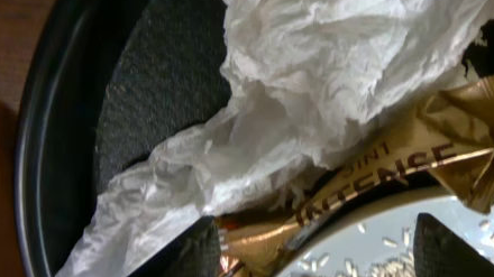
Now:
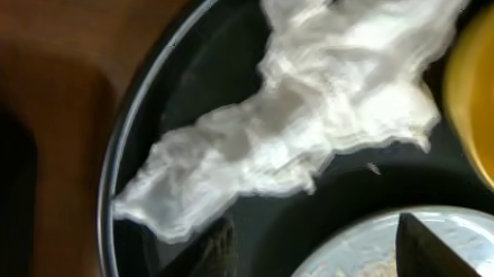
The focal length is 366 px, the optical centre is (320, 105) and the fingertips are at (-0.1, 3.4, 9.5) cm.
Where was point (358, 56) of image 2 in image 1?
[368, 31]
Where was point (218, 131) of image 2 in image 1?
[180, 164]
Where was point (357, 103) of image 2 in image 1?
[374, 107]
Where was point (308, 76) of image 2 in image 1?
[289, 77]
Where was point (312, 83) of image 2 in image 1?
[297, 88]
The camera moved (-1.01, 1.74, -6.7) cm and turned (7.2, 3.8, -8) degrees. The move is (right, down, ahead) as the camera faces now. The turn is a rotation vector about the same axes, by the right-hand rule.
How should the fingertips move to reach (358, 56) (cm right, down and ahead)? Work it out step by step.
In image 1: (368, 31)
Lens distortion: small
With the camera's turn undone = (368, 31) rotated by (-7.2, -3.8, 8) degrees = (349, 84)
Shift in y = 84 - 56 = 28 px
Pixels from centre = 84 - 105 = -21 px
Depth = (focal length · move down - pixels from centre · move ahead) / shift = (366 · 1.74 - (-21) · (-6.7)) / 28 = (636.84 - 140.7) / 28 = 496.14 / 28 = 17.7 cm
Right of the camera = (x - centre x) · depth / focal length = (358 - 320) · 17.7 / 366 = 1.8 cm
Down from the camera = (y - centre y) · depth / focal length = (56 - 105) · 17.7 / 366 = -2.4 cm
Offset = (right, down, depth) - fingertips = (1.8, -2.4, 17.7) - (-0.1, 3.4, 9.5) = (1.9, -5.8, 8.2) cm
Would closing now pinch that exact spot? no
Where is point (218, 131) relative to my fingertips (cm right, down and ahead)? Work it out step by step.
In image 1: (180, 164)
Lens distortion: small
With the camera's turn undone = (180, 164) rotated by (-7.2, -3.8, 8) degrees = (137, 192)
Shift in x = 137 - 218 = -81 px
Pixels from centre = 137 - 320 = -183 px
Depth = (focal length · move right - pixels from centre · move ahead) / shift = (366 · (-1.01) - (-183) · (-6.7)) / (-81) = (-369.66 - 1226.1) / (-81) = -1595.76 / (-81) = 19.7 cm
Right of the camera = (x - centre x) · depth / focal length = (218 - 320) · 19.7 / 366 = -5.5 cm
Down from the camera = (y - centre y) · depth / focal length = (131 - 105) · 19.7 / 366 = 1.4 cm
Offset = (right, down, depth) - fingertips = (-5.5, 1.4, 19.7) - (-0.1, 3.4, 9.5) = (-5.4, -2.0, 10.2) cm
Would closing now pinch that exact spot? no
